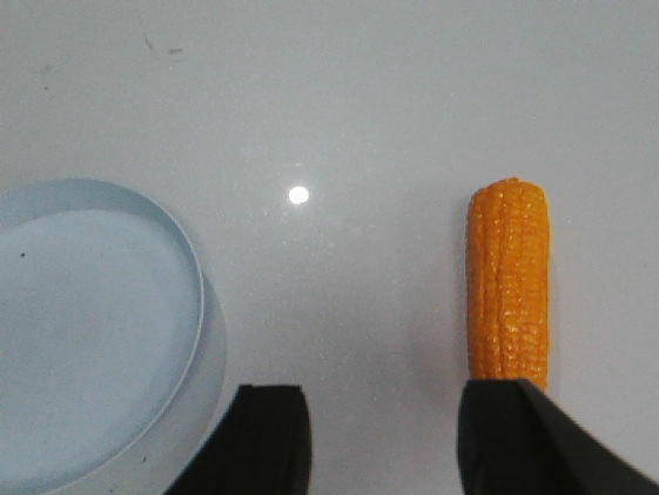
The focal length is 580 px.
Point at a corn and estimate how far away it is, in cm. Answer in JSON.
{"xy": [508, 214], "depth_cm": 30.0}
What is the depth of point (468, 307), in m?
0.301
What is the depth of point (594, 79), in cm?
38.3
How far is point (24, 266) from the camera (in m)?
0.349
